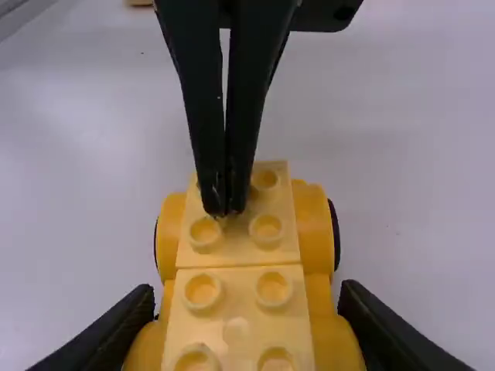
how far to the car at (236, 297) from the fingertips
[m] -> 0.024 m.
